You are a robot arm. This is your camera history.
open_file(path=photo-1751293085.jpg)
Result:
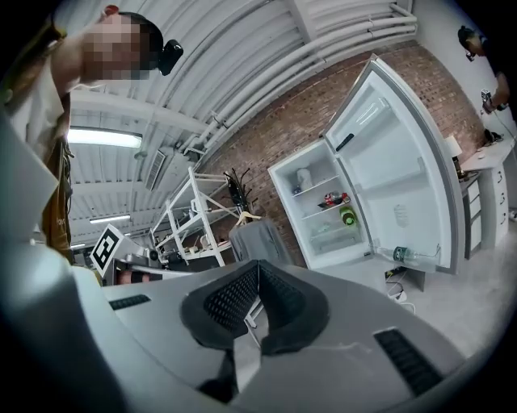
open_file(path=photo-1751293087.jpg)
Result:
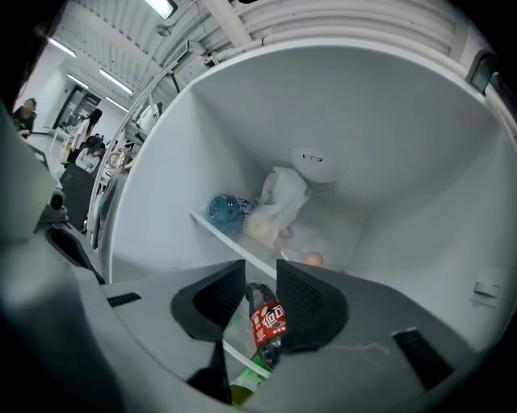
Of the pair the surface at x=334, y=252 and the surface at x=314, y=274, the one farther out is the surface at x=334, y=252.
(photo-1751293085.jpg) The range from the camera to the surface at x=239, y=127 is 1.58 meters.
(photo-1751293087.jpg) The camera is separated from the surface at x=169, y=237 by 0.24 meters.
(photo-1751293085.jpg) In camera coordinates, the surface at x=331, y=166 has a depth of 0.99 meters.
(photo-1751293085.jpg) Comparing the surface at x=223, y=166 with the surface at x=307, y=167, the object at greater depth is the surface at x=223, y=166.
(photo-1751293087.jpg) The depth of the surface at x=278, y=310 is 0.21 meters.
